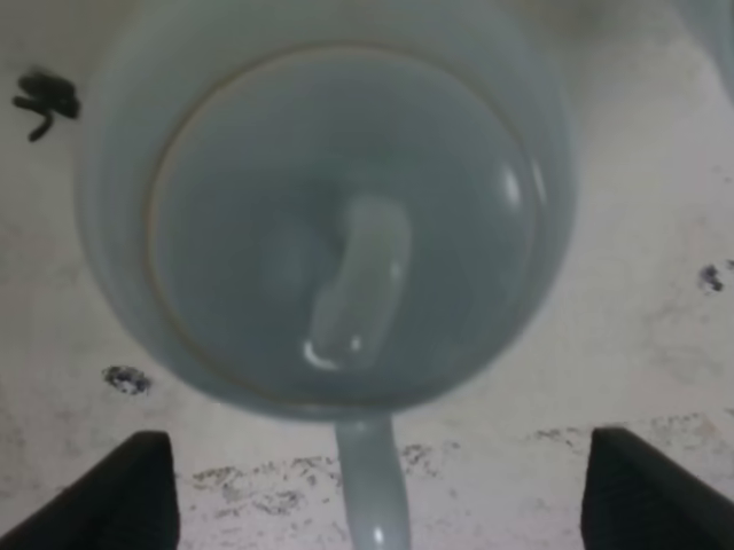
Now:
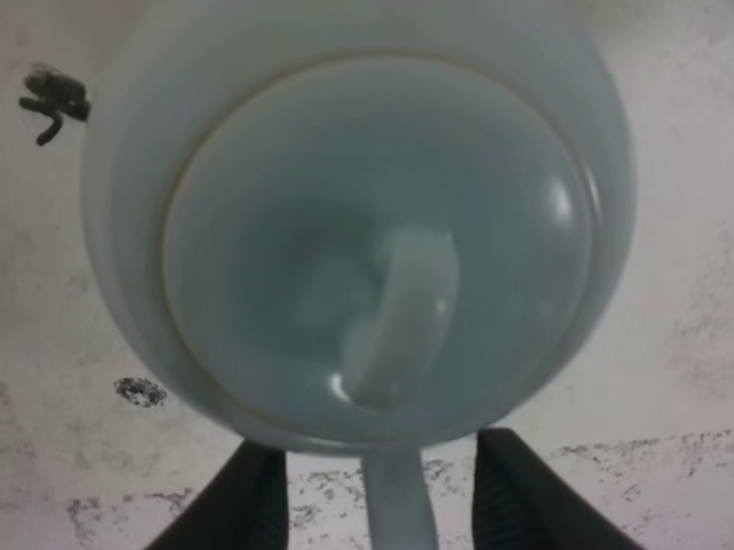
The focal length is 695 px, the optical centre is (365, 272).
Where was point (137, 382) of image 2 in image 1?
[124, 370]
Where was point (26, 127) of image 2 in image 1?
[19, 124]
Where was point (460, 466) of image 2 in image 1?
[439, 451]
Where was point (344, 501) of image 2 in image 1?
[327, 486]
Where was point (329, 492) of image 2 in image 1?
[312, 477]
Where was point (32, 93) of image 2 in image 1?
[25, 93]
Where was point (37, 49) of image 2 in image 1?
[30, 51]
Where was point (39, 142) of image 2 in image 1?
[31, 138]
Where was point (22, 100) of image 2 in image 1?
[16, 99]
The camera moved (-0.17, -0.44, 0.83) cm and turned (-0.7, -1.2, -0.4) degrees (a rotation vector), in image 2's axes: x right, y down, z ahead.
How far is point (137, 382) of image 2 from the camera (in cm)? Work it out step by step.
Same point in image 1: (124, 370)
Lens distortion: small
Without the rotation = (124, 370) rotated by (0.7, 1.2, 0.4) degrees = (140, 359)
Parallax in y = 359 - 382 = -23 px
Pixels from centre = 359 - 272 = 87 px
Depth = (focal length * move down - pixels from centre * move ahead) / parallax = (695 * (-0.44) - 87 * 0.83) / (-23) = (-305.8 - 72.21) / (-23) = -378.01 / (-23) = 16.4 cm
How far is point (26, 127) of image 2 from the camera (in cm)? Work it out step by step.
Same point in image 1: (19, 124)
Lens distortion: small
Without the rotation = (19, 124) rotated by (0.7, 1.2, 0.4) degrees = (37, 114)
Parallax in y = 114 - 127 = -13 px
Pixels from centre = 114 - 272 = -158 px
Depth = (focal length * move down - pixels from centre * move ahead) / parallax = (695 * (-0.44) - (-158) * 0.83) / (-13) = (-305.8 - (-131.14)) / (-13) = -174.66 / (-13) = 13.4 cm
